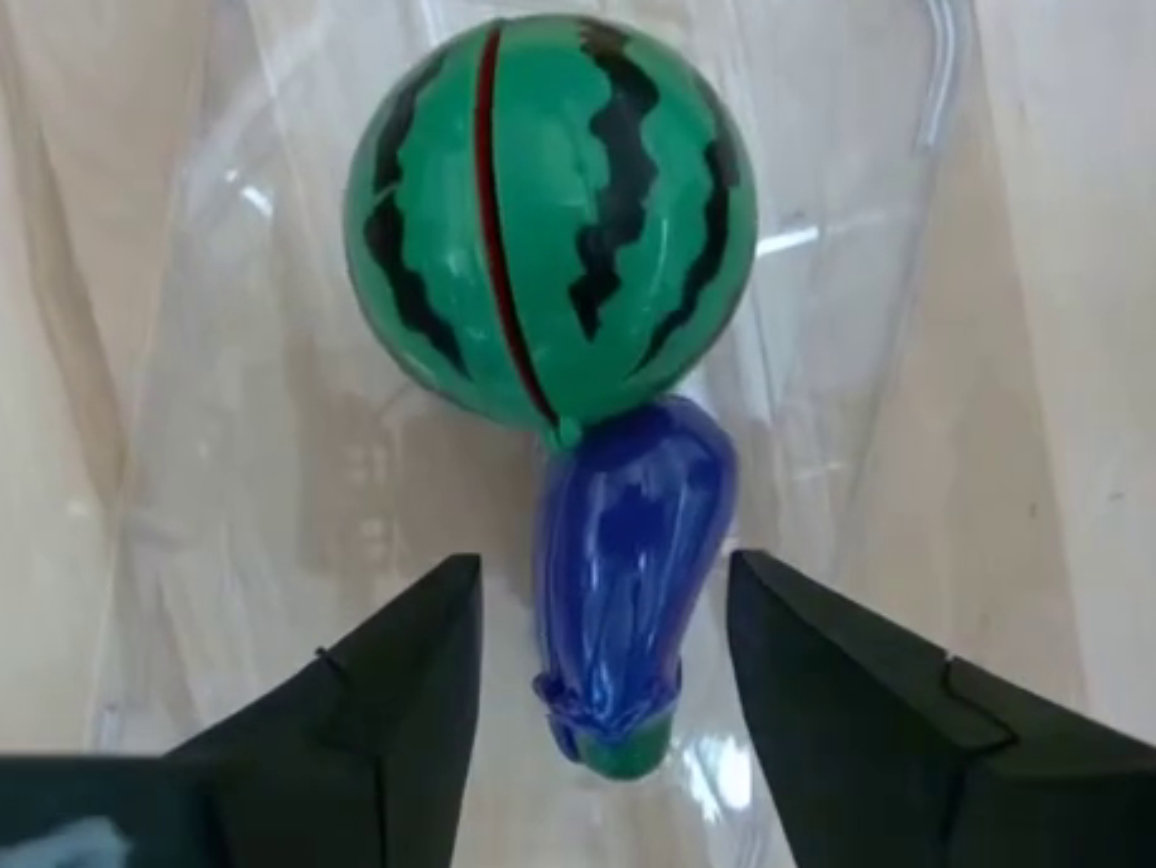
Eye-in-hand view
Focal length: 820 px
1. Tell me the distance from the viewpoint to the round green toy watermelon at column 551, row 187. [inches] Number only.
3.9
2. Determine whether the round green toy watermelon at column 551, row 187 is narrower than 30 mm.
No
